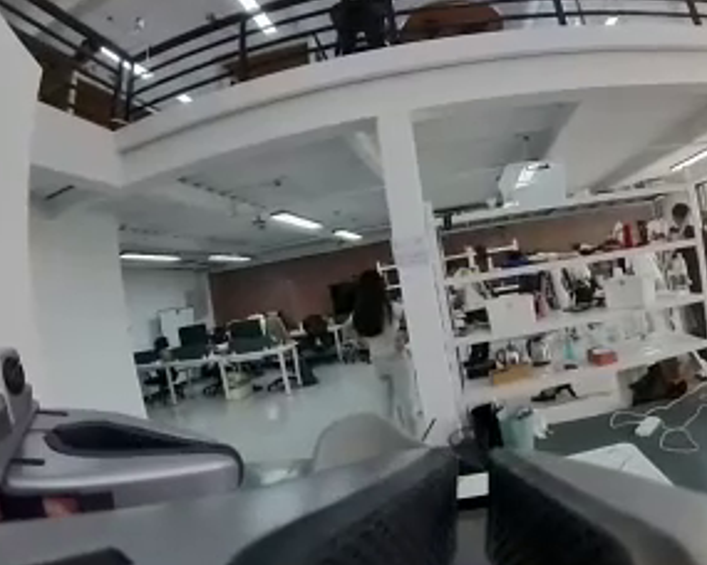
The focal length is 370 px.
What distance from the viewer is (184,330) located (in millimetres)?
6416

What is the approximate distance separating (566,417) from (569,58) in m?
2.668

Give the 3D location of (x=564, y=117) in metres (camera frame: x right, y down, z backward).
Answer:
(1.851, -1.539, -2.838)

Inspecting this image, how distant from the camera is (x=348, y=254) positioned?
22.523 feet

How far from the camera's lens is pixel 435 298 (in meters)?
2.383

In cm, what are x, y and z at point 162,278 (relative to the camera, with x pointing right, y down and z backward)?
(-373.9, -5.1, -737.1)

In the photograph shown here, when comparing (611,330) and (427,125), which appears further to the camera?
(427,125)

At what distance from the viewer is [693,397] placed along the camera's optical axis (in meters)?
1.865

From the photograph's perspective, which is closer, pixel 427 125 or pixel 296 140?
pixel 296 140

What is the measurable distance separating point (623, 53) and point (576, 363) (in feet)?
7.772

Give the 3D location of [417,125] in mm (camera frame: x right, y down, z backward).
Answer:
(550, -1476, -3296)

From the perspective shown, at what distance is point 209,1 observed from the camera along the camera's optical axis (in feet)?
17.412

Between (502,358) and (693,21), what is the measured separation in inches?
133.55

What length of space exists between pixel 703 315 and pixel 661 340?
430 millimetres

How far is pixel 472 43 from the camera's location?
2170 millimetres

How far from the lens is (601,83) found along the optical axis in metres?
1.980

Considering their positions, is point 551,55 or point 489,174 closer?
point 551,55

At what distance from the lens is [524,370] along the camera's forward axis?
2.468 meters

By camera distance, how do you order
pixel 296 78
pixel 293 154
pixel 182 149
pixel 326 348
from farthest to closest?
pixel 326 348, pixel 293 154, pixel 182 149, pixel 296 78

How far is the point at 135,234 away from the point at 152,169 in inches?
131.41

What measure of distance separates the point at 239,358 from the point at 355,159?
3.525m

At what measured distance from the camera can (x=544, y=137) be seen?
11.633 ft

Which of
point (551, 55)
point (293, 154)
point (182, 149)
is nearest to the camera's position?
point (551, 55)
